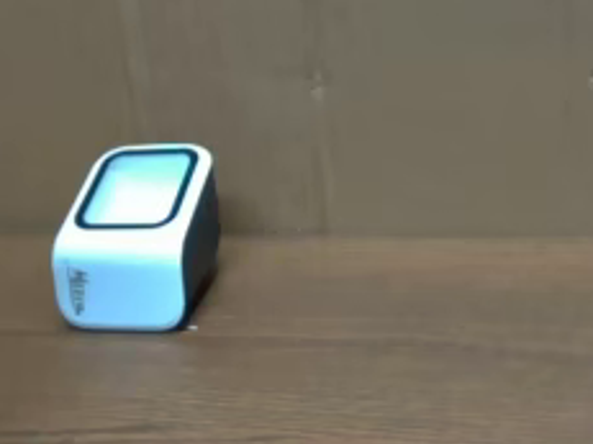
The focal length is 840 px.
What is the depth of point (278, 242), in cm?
64.7
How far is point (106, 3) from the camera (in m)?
0.623
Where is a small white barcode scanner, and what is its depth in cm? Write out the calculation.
Location: (137, 245)
Opposite edges: (57, 237), (219, 237)
Size in the image = 219 - 57 = 162 px
Real size: about 10.7 cm
Distance = focal length * real size / size in the image = 840 * 10.7 / 162 = 55.5 cm
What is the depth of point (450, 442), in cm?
40.5
